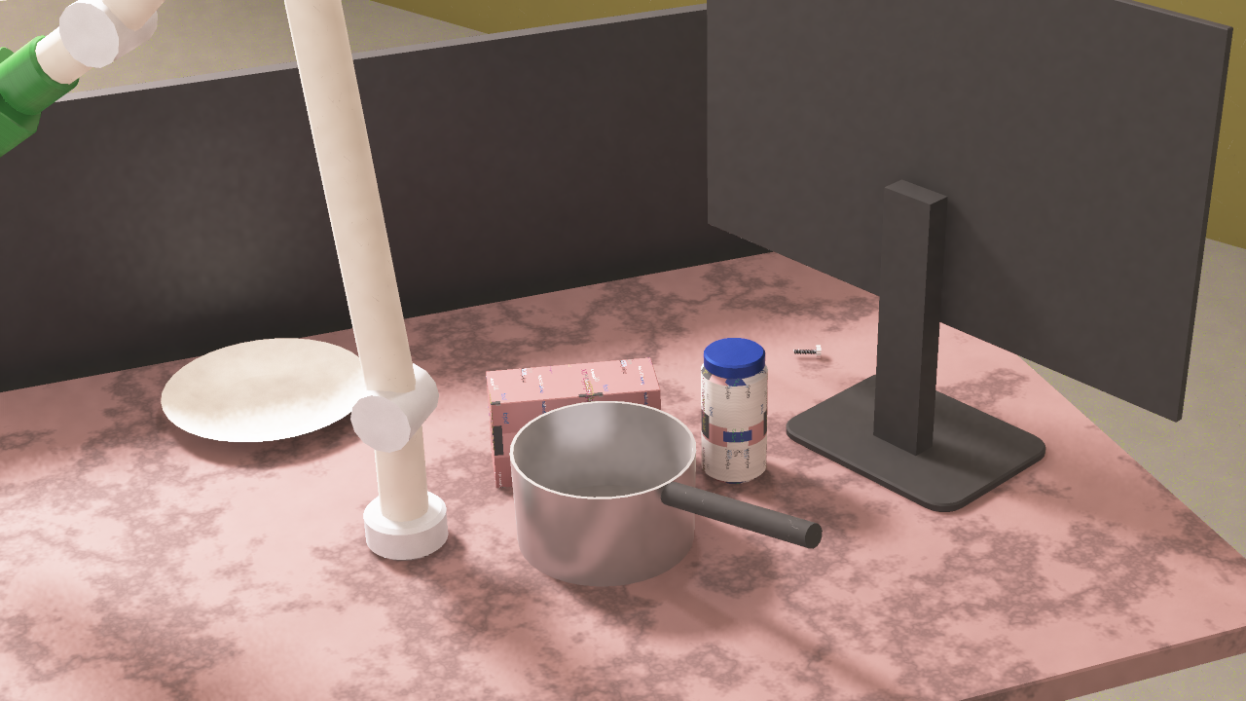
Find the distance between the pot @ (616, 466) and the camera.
The pot @ (616, 466) sits about 6.2 feet away.
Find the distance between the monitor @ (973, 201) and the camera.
The monitor @ (973, 201) sits about 5.9 feet away.
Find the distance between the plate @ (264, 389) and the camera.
The plate @ (264, 389) sits about 6.8 feet away.
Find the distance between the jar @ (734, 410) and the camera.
The jar @ (734, 410) sits about 6.1 feet away.
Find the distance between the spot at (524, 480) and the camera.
The spot at (524, 480) sits about 5.7 feet away.
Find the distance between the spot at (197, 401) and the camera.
The spot at (197, 401) sits about 6.7 feet away.
